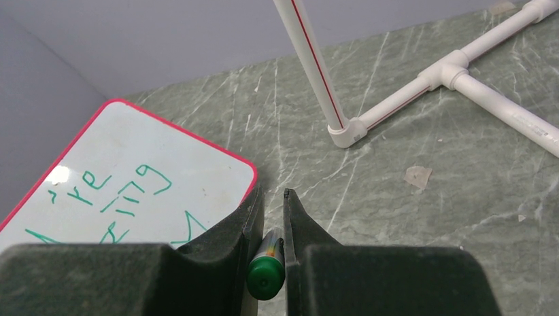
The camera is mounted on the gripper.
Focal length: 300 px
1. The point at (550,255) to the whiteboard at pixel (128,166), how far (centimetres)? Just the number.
53.9
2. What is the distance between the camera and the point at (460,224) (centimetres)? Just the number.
34.2
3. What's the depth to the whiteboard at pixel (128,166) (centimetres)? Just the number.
45.2
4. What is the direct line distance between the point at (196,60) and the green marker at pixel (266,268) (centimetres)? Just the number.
72.2
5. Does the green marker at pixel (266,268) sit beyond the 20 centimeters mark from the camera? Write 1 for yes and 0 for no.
0
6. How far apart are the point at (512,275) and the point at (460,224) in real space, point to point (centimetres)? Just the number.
6.8
